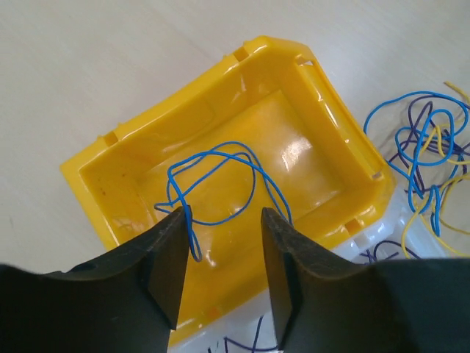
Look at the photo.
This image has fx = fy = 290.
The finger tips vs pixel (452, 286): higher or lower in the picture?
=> higher
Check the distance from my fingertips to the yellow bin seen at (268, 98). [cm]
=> 12.2
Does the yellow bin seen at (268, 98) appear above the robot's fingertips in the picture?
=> yes
